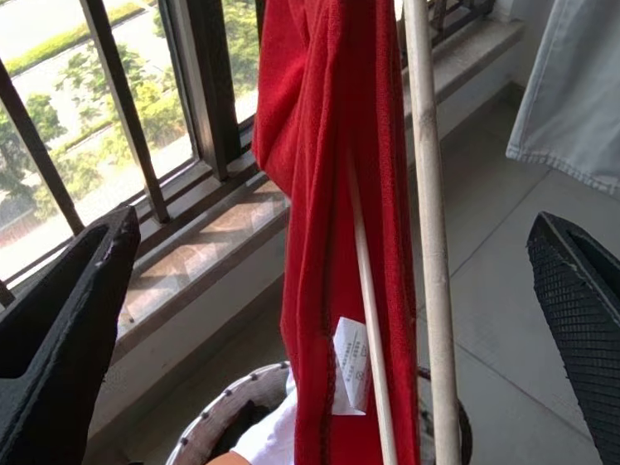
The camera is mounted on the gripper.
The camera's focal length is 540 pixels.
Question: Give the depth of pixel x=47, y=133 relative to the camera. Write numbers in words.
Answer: fifty-seven centimetres

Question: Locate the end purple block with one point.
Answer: not found

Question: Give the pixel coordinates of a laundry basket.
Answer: x=204, y=440

